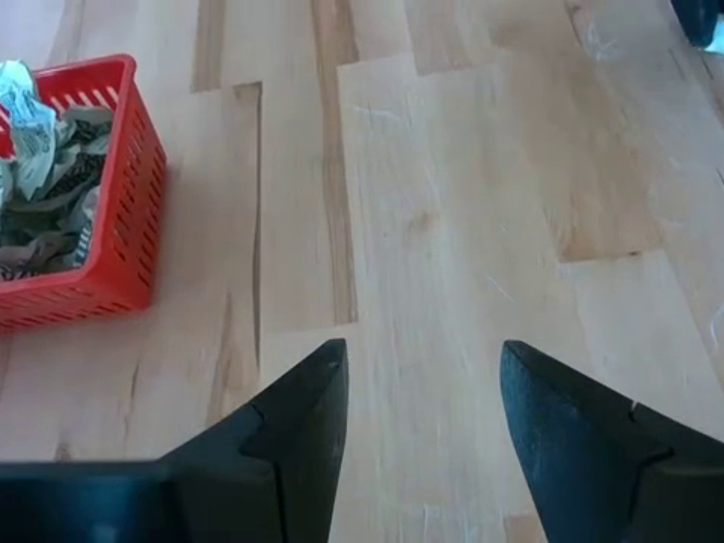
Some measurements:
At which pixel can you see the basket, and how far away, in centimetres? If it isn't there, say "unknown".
(121, 181), 20.1 centimetres
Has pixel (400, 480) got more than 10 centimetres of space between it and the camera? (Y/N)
Y
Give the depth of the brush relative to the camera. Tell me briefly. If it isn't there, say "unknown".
unknown
